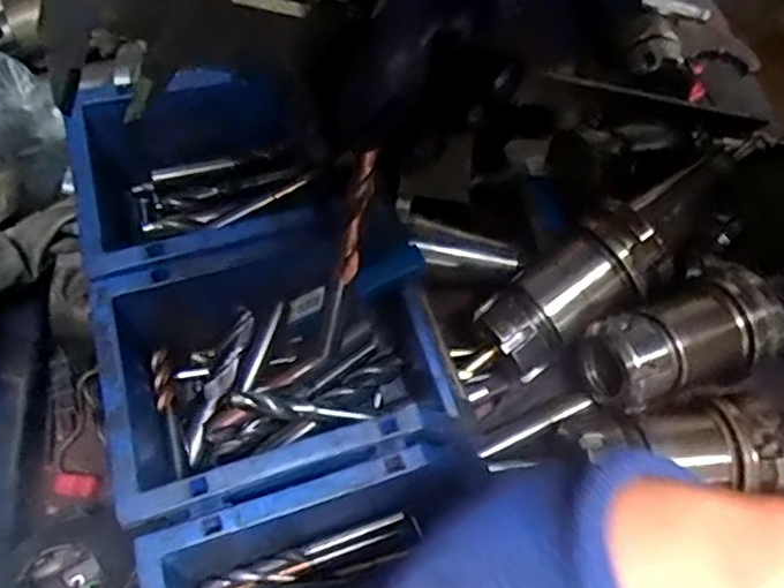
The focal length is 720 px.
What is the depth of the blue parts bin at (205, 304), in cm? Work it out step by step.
Opposite edges: (105, 423), (443, 342)
Physical size ≈ 15.6 cm
Size in pixels = √((443 − 105)² + (423 − 342)²) = 348 px
Depth = focal length × physical size / size in pixels = 720 × 15.6 / 348 = 32.3 cm
